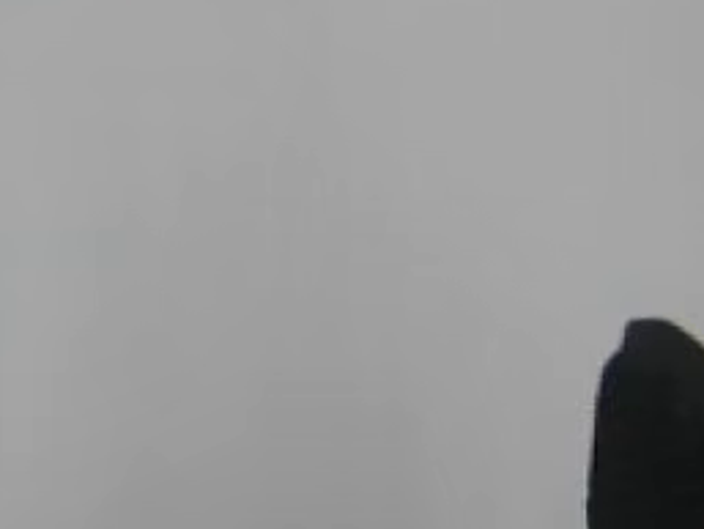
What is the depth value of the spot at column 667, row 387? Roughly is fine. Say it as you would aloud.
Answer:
One hundred six millimetres
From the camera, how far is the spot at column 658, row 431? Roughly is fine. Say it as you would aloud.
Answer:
One hundred seven millimetres
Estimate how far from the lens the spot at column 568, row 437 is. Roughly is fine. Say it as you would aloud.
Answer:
Three hundred sixty-five millimetres
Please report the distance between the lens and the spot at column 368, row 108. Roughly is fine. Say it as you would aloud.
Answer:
Four hundred twelve millimetres
